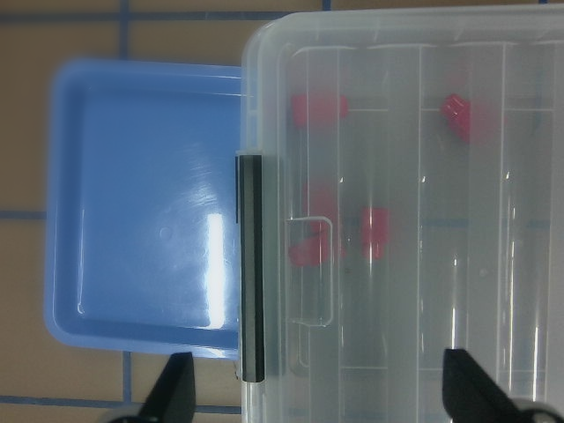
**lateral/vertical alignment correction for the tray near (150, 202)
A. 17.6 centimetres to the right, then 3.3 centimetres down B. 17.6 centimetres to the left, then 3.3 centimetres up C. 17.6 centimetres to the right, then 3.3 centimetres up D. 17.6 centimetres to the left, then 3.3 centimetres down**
B

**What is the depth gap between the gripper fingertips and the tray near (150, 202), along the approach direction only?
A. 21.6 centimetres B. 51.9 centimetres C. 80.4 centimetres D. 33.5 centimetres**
D

